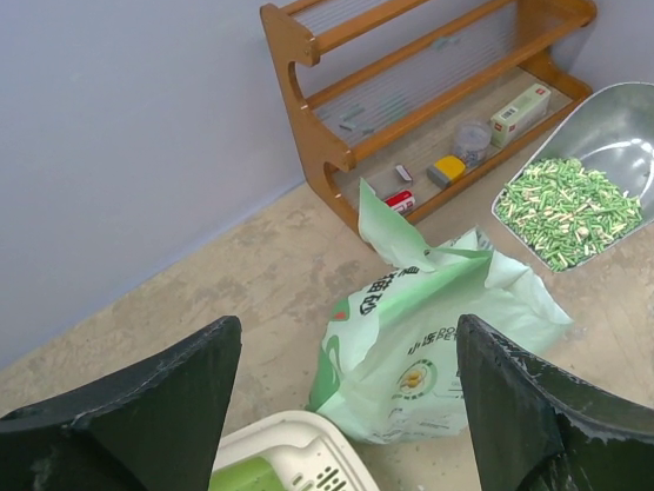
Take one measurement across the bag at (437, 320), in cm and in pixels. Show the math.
Physical size ≈ 22.7 cm
Endpoints: (388, 442), (476, 228)
Size in pixels = √((476 - 388)² + (442 - 228)²) = 231 px
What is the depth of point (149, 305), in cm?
67.4
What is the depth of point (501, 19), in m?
0.804
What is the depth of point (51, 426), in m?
0.061
